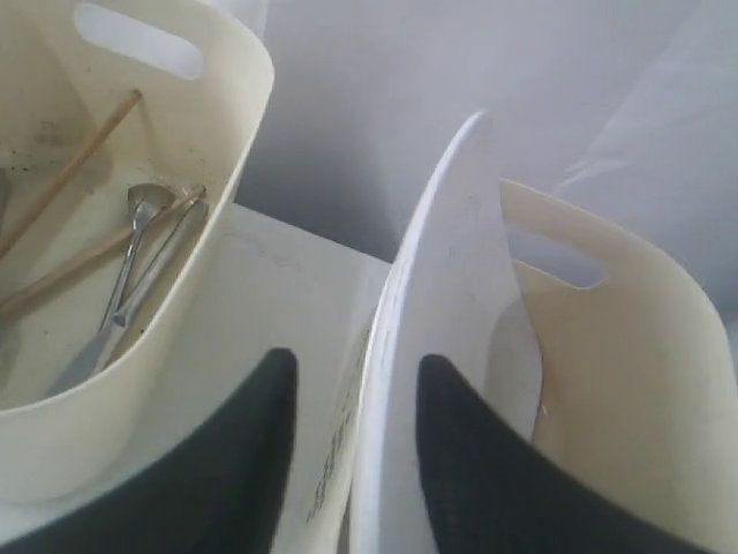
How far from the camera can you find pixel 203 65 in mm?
325

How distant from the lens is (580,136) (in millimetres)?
388

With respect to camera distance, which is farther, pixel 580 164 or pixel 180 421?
pixel 580 164

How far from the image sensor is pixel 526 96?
1.222 ft

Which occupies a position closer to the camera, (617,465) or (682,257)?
(617,465)

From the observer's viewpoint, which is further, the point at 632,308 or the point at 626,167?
the point at 626,167

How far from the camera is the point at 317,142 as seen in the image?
43.3cm

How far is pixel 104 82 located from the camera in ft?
1.132

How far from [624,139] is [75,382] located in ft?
1.214

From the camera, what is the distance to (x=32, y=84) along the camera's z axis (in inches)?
13.14

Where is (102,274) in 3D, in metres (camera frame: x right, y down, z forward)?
(-0.167, 0.013, 0.361)

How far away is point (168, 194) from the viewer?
1.297 feet

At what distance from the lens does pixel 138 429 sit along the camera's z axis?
0.324 m

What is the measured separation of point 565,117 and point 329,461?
266 millimetres

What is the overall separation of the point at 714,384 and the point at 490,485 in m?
0.278

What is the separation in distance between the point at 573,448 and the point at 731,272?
208 mm

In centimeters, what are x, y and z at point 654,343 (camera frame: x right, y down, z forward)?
(16.6, 5.1, 33.1)

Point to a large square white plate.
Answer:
[450,290]
